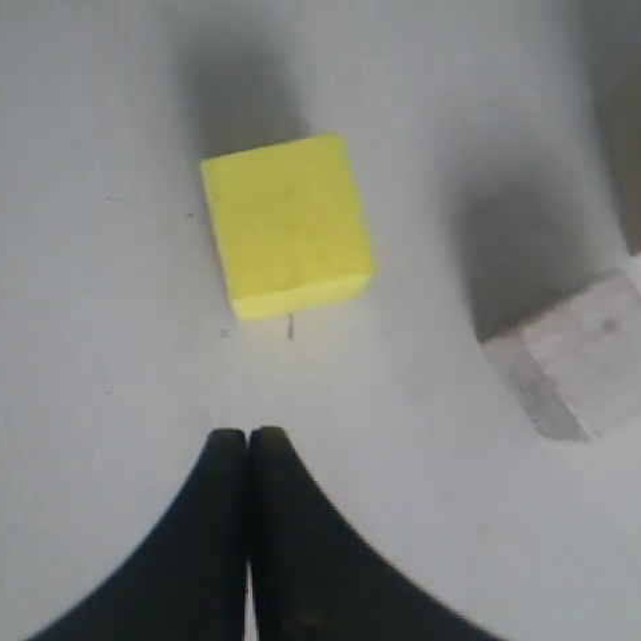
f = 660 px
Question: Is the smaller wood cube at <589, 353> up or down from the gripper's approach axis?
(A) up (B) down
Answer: (B) down

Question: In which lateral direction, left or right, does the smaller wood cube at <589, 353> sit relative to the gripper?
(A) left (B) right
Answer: (B) right

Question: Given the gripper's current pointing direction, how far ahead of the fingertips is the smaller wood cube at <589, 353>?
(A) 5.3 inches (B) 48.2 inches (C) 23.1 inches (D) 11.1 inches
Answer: (A) 5.3 inches

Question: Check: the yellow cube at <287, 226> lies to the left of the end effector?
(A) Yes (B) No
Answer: (B) No

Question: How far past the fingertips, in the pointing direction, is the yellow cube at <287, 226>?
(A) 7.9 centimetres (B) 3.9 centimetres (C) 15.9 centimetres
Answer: (C) 15.9 centimetres

